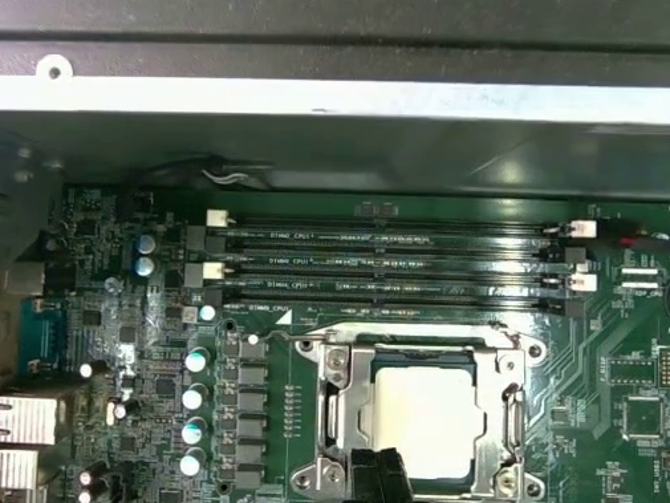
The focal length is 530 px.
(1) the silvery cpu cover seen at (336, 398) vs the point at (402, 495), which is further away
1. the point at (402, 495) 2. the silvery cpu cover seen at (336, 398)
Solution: 2
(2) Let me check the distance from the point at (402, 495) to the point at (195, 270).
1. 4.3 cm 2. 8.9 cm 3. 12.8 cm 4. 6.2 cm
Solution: 3
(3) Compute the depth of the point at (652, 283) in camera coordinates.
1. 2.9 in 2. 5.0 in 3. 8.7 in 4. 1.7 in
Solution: 3
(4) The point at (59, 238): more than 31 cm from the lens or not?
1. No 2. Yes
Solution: 1
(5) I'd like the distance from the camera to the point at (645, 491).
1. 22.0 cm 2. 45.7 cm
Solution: 1
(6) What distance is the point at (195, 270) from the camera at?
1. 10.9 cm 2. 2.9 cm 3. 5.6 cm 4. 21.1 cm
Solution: 4
